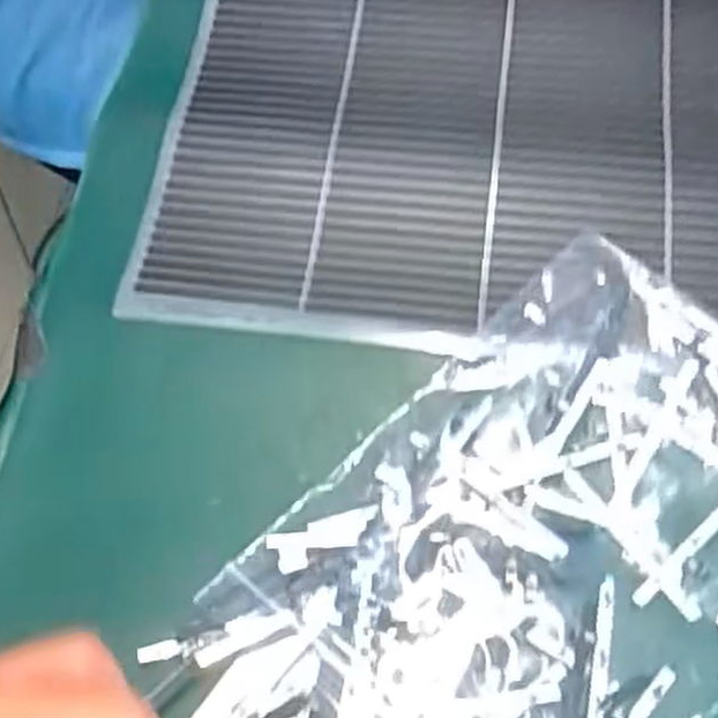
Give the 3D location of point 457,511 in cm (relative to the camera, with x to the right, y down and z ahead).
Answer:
(3.0, 4.9, 28.0)

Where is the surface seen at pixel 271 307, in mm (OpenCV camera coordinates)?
(-32, -17, 325)

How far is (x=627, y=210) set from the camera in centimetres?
34.6

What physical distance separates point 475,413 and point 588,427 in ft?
0.12

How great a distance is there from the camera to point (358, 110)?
14.96 inches

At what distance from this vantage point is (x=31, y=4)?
0.64m

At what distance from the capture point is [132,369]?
311 mm

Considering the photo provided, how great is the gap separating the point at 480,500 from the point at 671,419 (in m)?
0.07

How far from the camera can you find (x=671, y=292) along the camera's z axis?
1.070 ft

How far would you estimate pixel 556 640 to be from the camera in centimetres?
25.8

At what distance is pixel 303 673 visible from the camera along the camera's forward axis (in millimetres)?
245

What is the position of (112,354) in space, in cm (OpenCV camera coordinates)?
(-8.8, -0.1, 31.3)

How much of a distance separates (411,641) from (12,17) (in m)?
0.56

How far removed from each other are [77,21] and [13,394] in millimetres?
413

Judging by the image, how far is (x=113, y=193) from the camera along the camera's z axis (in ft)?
1.15

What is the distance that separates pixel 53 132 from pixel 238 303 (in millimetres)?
401

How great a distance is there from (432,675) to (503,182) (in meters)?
0.19

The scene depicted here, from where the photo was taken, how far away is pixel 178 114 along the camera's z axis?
371mm
